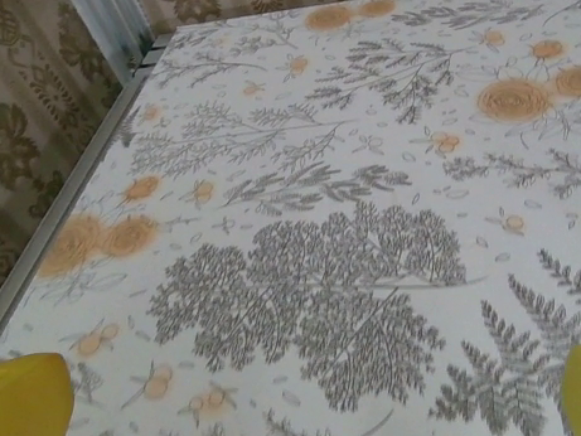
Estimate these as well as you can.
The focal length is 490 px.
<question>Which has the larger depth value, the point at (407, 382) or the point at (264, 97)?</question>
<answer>The point at (264, 97).</answer>
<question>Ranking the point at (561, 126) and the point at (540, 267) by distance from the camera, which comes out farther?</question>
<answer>That would be the point at (561, 126).</answer>
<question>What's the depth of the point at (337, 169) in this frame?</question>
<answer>Depth: 11.2 in.</answer>
